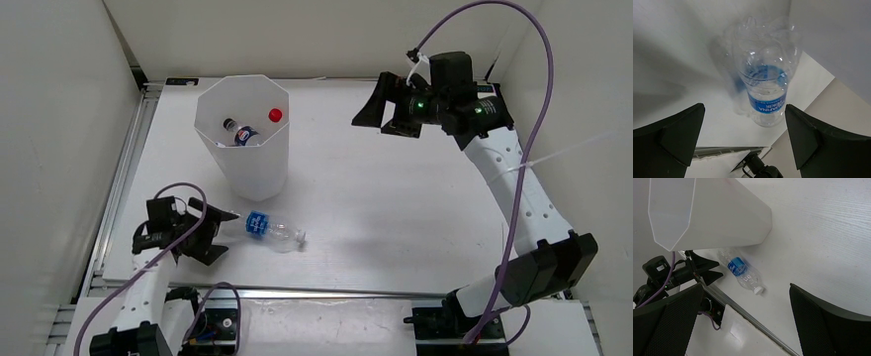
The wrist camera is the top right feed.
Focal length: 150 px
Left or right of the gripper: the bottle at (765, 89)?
right
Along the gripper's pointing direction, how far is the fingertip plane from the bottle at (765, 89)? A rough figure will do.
roughly 4 centimetres
